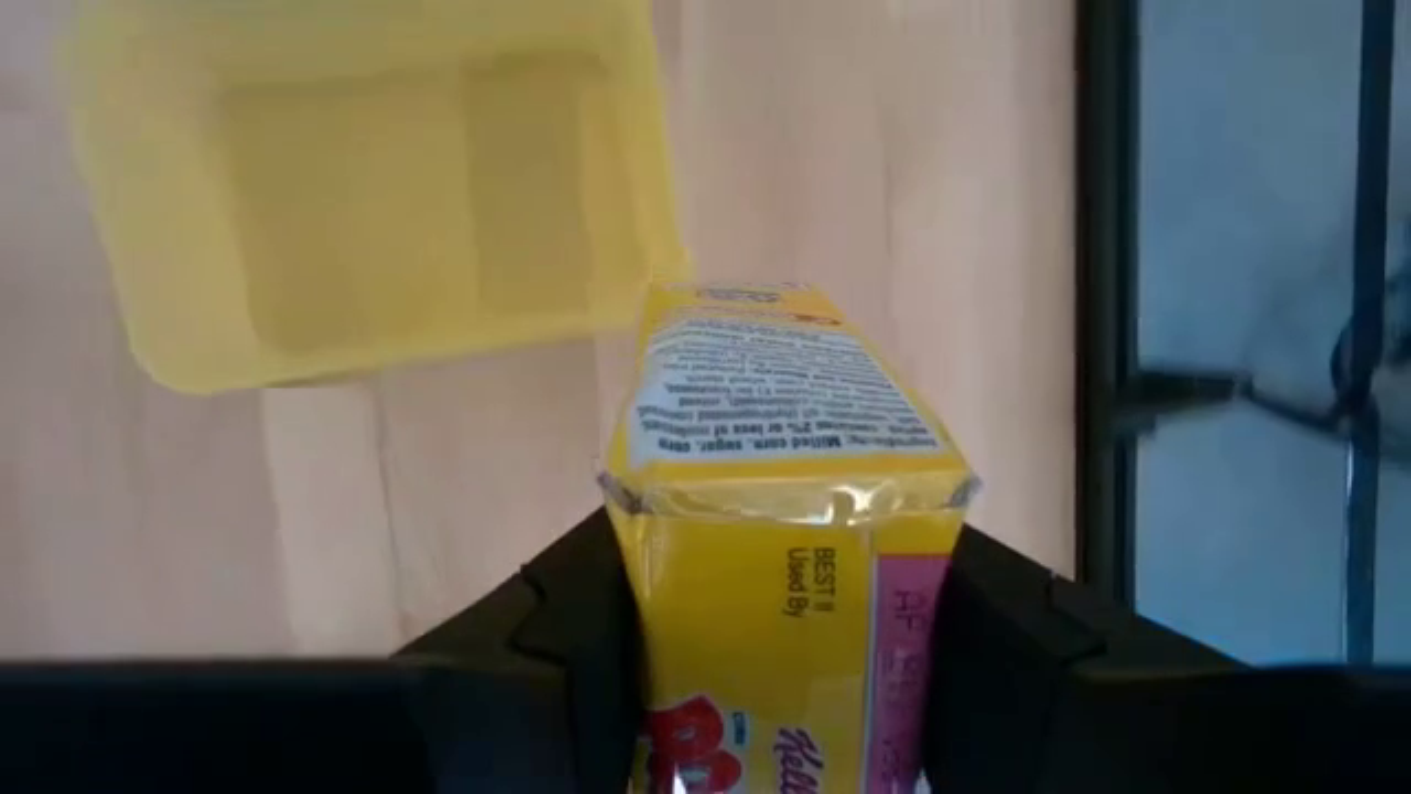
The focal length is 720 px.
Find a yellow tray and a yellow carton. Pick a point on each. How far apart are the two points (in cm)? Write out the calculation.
Yellow tray: at (375, 164), depth: about 29.8 cm
Yellow carton: at (790, 484), depth: about 7.2 cm
Gap across the image: about 17.9 cm
Depth gap = 29.8 - 7.2 = 22.6 cm
Distance = sqrt(gap across the image^2 + depth gap^2) = sqrt(17.9^2 + 22.6^2) = 28.8 cm
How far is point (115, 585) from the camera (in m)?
0.298
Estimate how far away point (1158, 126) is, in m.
0.351
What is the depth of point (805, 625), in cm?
7.3
